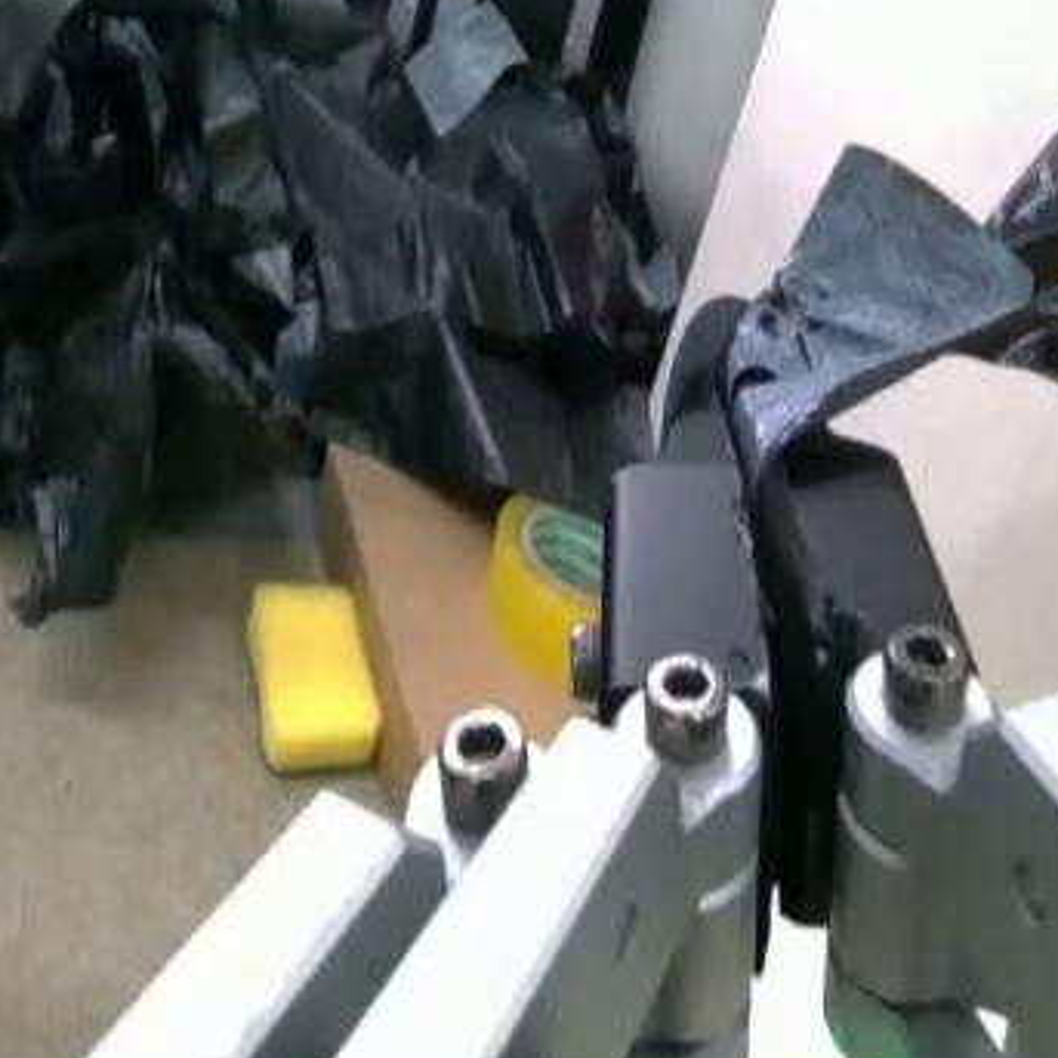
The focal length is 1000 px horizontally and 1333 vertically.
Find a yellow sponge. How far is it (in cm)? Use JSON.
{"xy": [316, 673], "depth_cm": 65.8}
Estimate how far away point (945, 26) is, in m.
0.639
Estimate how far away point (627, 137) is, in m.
1.075
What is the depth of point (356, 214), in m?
0.838
